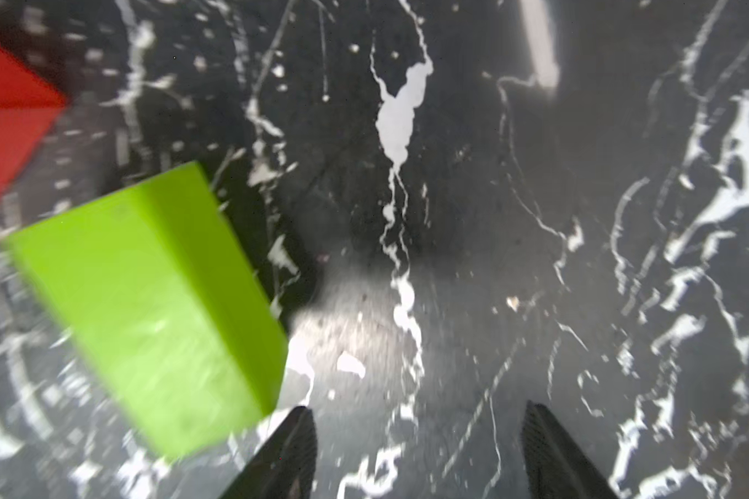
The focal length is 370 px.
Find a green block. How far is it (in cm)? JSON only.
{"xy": [137, 270], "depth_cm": 7.7}
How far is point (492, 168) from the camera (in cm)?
11.8
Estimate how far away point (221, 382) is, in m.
0.086
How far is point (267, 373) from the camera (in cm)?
9.6
